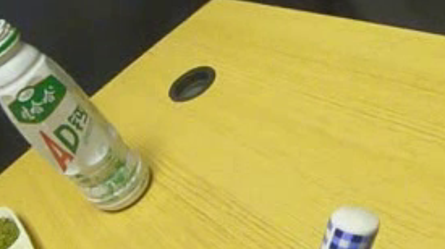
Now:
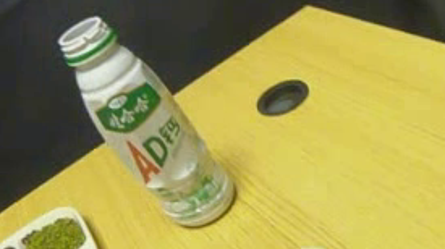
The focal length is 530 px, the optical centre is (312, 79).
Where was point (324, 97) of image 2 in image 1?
[229, 79]
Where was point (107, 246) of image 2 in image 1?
[40, 238]
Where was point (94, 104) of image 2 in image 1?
[6, 99]
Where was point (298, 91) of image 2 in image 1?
[206, 76]
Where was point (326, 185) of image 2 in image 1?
[232, 159]
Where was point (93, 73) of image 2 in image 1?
[1, 70]
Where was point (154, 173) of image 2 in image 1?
[69, 161]
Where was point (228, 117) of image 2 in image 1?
[144, 108]
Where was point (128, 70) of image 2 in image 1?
[33, 64]
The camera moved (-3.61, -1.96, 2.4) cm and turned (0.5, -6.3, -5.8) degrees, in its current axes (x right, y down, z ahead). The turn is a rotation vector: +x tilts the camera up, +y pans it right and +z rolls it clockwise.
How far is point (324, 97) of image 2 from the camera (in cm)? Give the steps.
Match in image 1: (229, 79)
Lens distortion: small
Corrected for the turn = (229, 79) rotated by (-0.5, 6.3, 5.8) degrees = (288, 78)
Shift in x = 288 - 324 = -36 px
Pixels from centre = 288 - 312 = -24 px
Depth = (focal length * move right - pixels from centre * move ahead) / shift = (530 * (-3.61) - (-24) * 2.4) / (-36) = (-1913.3 - (-57.6)) / (-36) = -1855.7 / (-36) = 51.5 cm
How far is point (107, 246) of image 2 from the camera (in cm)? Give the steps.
Match in image 1: (40, 238)
Lens distortion: too large to triangulate
Depth ≈ 41.4 cm
